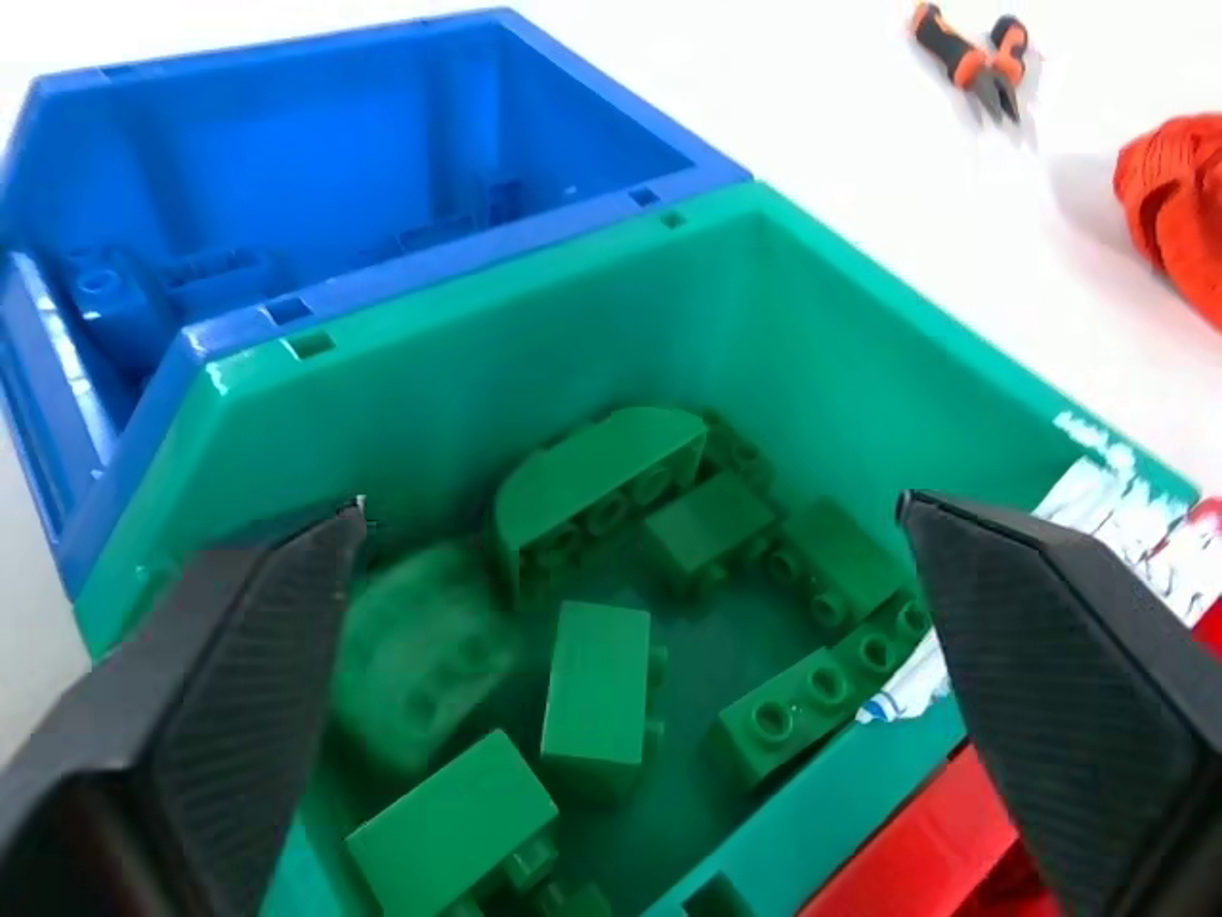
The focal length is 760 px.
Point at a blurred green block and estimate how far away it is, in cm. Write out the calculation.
Position in the image: (417, 640)
Edge pixels: (344, 731), (486, 571)
Span in pixels = √((486 - 344)² + (731 - 571)²) = 214 px
Physical span ≈ 4.7 cm
Depth = focal length × physical span / span in pixels = 760 × 4.7 / 214 = 16.7 cm
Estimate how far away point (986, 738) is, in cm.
8.0
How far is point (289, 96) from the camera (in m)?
0.219
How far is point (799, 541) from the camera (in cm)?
20.3
